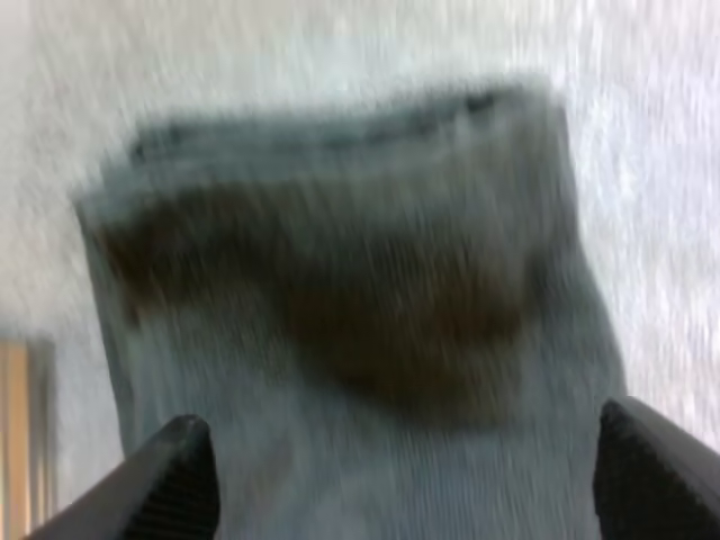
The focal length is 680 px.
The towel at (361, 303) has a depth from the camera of 20.6 centimetres.
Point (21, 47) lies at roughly 23.5 centimetres from the camera.
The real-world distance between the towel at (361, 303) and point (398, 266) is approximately 1.6 centimetres.
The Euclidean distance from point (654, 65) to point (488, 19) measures 5.5 centimetres.
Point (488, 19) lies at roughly 22.4 centimetres from the camera.
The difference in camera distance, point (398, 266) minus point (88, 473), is -3.5 centimetres.
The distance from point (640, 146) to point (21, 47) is 21.0 centimetres.
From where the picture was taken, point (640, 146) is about 22.3 centimetres away.
